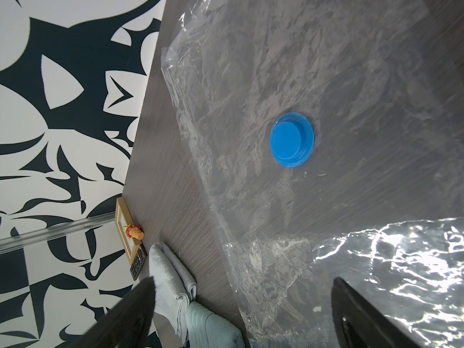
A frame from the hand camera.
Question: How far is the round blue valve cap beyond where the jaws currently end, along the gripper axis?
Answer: Roughly 13.2 centimeters.

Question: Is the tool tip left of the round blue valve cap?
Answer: Yes.

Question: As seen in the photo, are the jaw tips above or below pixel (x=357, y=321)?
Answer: Above.

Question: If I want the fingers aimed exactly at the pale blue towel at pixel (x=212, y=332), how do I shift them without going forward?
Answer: Left: 6.1 centimeters and down: 30.5 centimeters.

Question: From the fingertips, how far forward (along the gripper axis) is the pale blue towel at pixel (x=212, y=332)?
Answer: Roughly 13.3 centimeters.

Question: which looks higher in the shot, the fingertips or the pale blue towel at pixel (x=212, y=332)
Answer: The fingertips.

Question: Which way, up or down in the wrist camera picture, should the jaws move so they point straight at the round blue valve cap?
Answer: Up.

